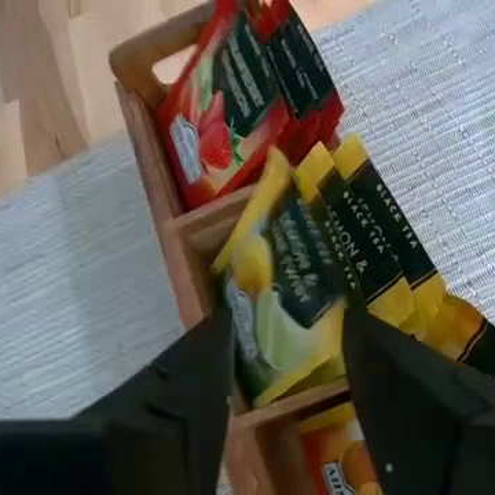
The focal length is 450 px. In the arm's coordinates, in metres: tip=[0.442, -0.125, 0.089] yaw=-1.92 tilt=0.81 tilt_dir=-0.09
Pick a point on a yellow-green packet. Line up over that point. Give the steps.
Yellow-green packet: at (285, 297)
Going straight down, the gripper lands at: (313, 348)
Error right in the image ~ -0.008 m
Error up in the image ~ 0.017 m
Image right, in the arm's axes = (cos(yaw), sin(yaw)) = (cos(-1.92), sin(-1.92)) = (-0.342, -0.940)
Image up, in the arm's axes = (-sin(yaw), cos(yaw)) = (0.940, -0.342)
Move = error right * image right + error up * image up = -0.008 * (-0.342, -0.940) + 0.017 * (0.940, -0.342) = (0.019, 0.002) m
Goal = tip + move = (0.442, -0.125) + (0.019, 0.002) = (0.461, -0.123) m
Length of the move = sqrt(0.019**2 + 0.002**2) = 0.019 m
Lined up before the move (within 0.02 m)? 0.019 < 0.02, so yes
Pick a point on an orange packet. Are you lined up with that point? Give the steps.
Orange packet: at (334, 461)
Going straight down, the gripper lands at: (313, 348)
Error right in the image ~ 0.003 m
Error up in the image ~ -0.031 m
Image right, in the arm's axes = (cos(yaw), sin(yaw)) = (cos(-1.92), sin(-1.92)) = (-0.342, -0.940)
Image up, in the arm's axes = (-sin(yaw), cos(yaw)) = (0.940, -0.342)
Move = error right * image right + error up * image up = 0.003 * (-0.342, -0.940) + (-0.031) * (0.940, -0.342) = (-0.030, 0.008) m
Goal = tip + move = (0.442, -0.125) + (-0.030, 0.008) = (0.412, -0.117) m
Length of the move = sqrt((-0.030)**2 + 0.008**2) = 0.031 m
Lined up (within 0.02 m)? 0.031 >= 0.02, so no
